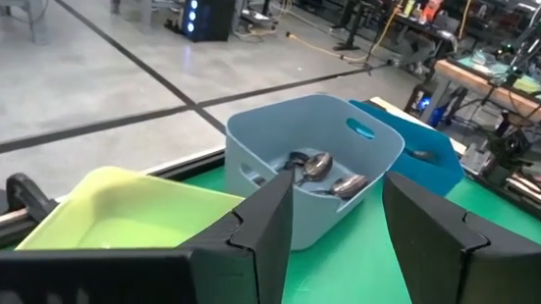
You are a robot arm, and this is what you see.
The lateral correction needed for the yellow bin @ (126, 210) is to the left.
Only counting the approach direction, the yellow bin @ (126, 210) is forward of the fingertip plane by 8.6 inches.
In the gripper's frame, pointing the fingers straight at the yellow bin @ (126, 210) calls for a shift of 8.9 inches to the left and 6.2 inches down.
